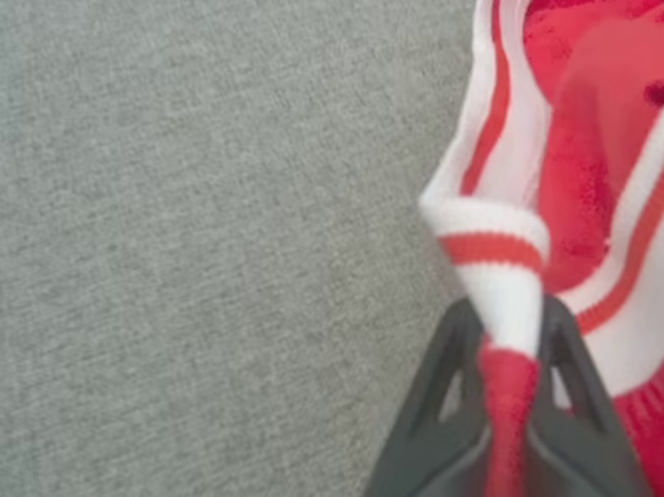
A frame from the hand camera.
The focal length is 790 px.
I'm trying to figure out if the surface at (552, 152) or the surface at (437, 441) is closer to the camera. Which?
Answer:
The surface at (437, 441).
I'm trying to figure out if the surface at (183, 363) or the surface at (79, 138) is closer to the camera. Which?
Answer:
The surface at (183, 363).
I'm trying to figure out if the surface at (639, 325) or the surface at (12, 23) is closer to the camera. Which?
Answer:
The surface at (639, 325).
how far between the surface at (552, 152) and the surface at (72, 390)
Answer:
3.7 in.
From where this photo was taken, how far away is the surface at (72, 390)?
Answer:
5.9 in.
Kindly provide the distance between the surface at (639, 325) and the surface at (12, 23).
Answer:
7.5 in.
